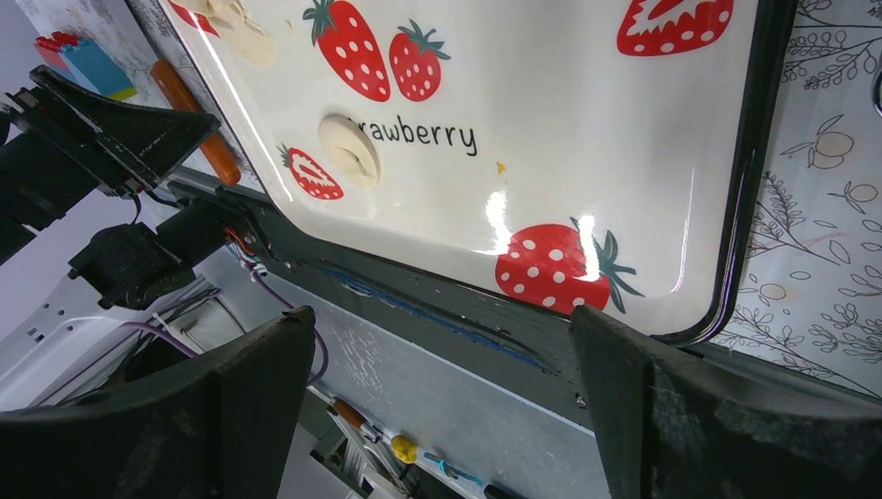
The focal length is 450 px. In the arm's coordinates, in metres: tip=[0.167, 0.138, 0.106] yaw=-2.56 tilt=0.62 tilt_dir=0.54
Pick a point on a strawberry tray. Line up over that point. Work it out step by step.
Strawberry tray: pixel (507, 142)
Spot straight below the gripper: (573, 158)
Error right in the image ≈ -0.034 m
Error up in the image ≈ -0.005 m (measured in the arm's xy plane; from this camera angle, the point appears above the landing spot)
Image right, in the arm's axes = (cos(yaw), sin(yaw)) = (cos(-2.56), sin(-2.56)) = (-0.836, -0.549)
Image up, in the arm's axes = (-sin(yaw), cos(yaw)) = (0.549, -0.836)
Move = error right × image right + error up × image up = -0.034 × (-0.836, -0.549) + (-0.005) × (0.549, -0.836) = (0.026, 0.023) m
New position = tip + move = (0.167, 0.138) + (0.026, 0.023) = (0.193, 0.161) m
Length of the move = √(0.026² + 0.023²) = 0.035 m
Lined up before moving (within 0.02 m)? 0.035 ≥ 0.02, so no
